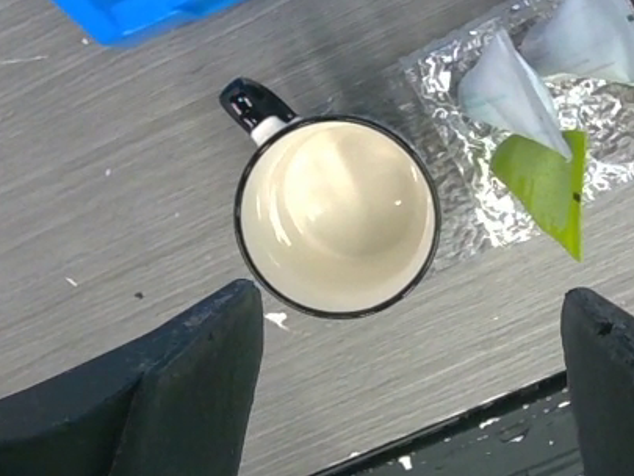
Say the depth of the spot at (576, 113).
Answer: 28.5 centimeters
Say the depth of the spot at (19, 54).
Answer: 40.1 centimeters
Say the depth of the spot at (72, 33).
Answer: 39.5 centimeters
Say the depth of the spot at (390, 47).
Answer: 37.2 centimeters
Say the depth of the spot at (398, 332).
Answer: 40.3 centimeters
Say the depth of the spot at (284, 240).
Answer: 33.6 centimeters
